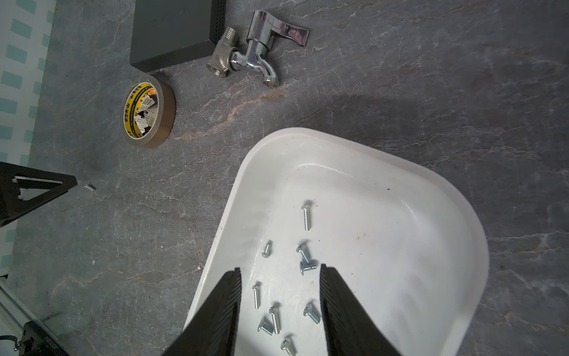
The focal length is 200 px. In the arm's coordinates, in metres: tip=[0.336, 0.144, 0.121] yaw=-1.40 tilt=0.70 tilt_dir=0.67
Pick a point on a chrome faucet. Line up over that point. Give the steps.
Chrome faucet: pixel (228, 60)
Where the gripper would land: (323, 243)
Error right in the picture ≈ -0.103 m
Error up in the picture ≈ 0.191 m
Picture right, in the arm's axes = (cos(yaw), sin(yaw)) = (cos(-1.40), sin(-1.40)) = (0.170, -0.985)
Picture up, in the arm's axes = (-sin(yaw), cos(yaw)) = (0.985, 0.170)
Move = error right * picture right + error up * picture up = -0.103 * (0.170, -0.985) + 0.191 * (0.985, 0.170) = (0.171, 0.134) m
Target = tip + move = (0.336, 0.144) + (0.171, 0.134) = (0.507, 0.278) m
Distance to move = sqrt(0.171^2 + 0.134^2) = 0.217 m
Lined up before moving (within 0.02 m)? 0.217 >= 0.02, so no
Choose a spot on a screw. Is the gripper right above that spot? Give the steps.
Screw: pixel (273, 310)
Where the gripper would land: (323, 243)
Error right in the picture ≈ -0.053 m
Error up in the picture ≈ -0.067 m
Picture right, in the arm's axes = (cos(yaw), sin(yaw)) = (cos(-1.40), sin(-1.40)) = (0.170, -0.985)
Picture up, in the arm's axes = (-sin(yaw), cos(yaw)) = (0.985, 0.170)
Move = error right * picture right + error up * picture up = -0.053 * (0.170, -0.985) + (-0.067) * (0.985, 0.170) = (-0.075, 0.041) m
Target = tip + move = (0.336, 0.144) + (-0.075, 0.041) = (0.261, 0.185) m
Distance to move = sqrt((-0.075)^2 + 0.041^2) = 0.085 m
Lined up (within 0.02 m)? 0.085 >= 0.02, so no
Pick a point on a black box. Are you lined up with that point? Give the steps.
Black box: pixel (176, 27)
Where the gripper would land: (323, 243)
Error right in the picture ≈ -0.191 m
Error up in the picture ≈ 0.258 m
Picture right, in the arm's axes = (cos(yaw), sin(yaw)) = (cos(-1.40), sin(-1.40)) = (0.170, -0.985)
Picture up, in the arm's axes = (-sin(yaw), cos(yaw)) = (0.985, 0.170)
Move = error right * picture right + error up * picture up = -0.191 * (0.170, -0.985) + 0.258 * (0.985, 0.170) = (0.222, 0.232) m
Target = tip + move = (0.336, 0.144) + (0.222, 0.232) = (0.558, 0.376) m
Distance to move = sqrt(0.222^2 + 0.232^2) = 0.321 m
Lined up (within 0.02 m)? 0.321 >= 0.02, so no
